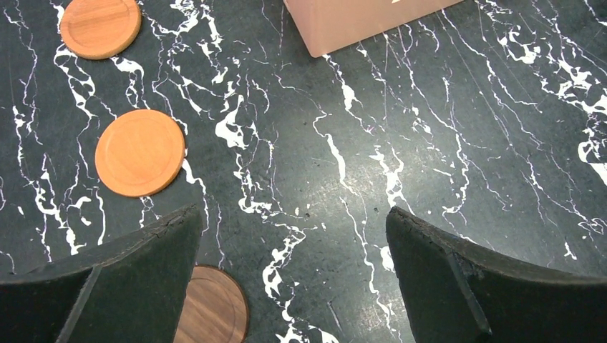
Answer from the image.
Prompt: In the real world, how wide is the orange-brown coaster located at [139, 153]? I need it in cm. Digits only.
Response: 9.0

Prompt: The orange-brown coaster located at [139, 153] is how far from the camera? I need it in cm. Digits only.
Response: 30.4

